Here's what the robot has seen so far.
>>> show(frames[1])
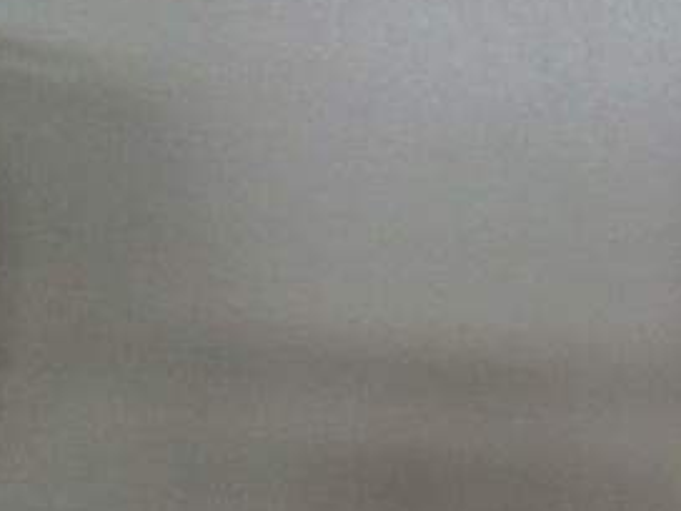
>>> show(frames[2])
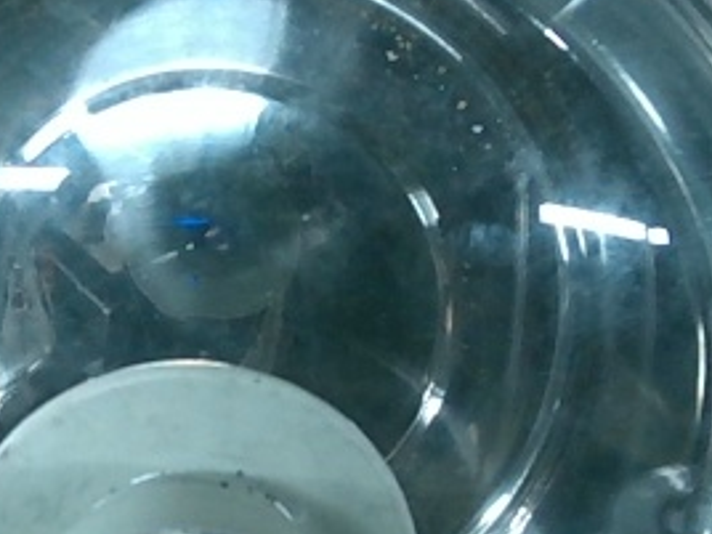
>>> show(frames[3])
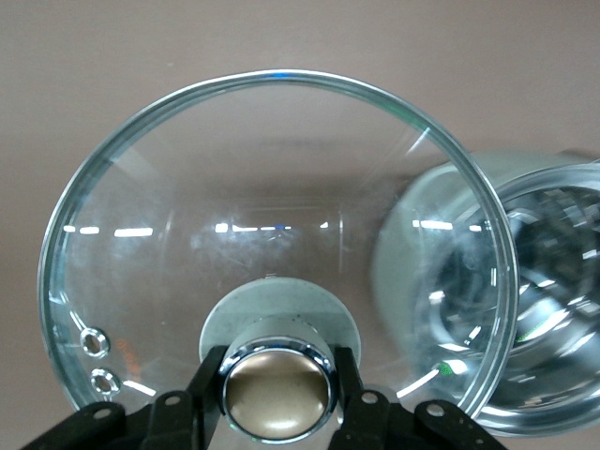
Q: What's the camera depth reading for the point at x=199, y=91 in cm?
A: 16.2 cm.
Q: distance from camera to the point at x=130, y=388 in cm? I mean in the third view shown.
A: 19.7 cm.
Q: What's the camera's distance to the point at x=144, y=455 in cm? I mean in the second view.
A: 14.8 cm.
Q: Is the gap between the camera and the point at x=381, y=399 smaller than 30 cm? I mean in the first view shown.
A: No.
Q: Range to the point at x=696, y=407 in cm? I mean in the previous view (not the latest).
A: 20.1 cm.
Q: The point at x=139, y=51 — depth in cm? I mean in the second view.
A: 23.1 cm.
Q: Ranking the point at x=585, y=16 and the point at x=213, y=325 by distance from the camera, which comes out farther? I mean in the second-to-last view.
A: The point at x=213, y=325.
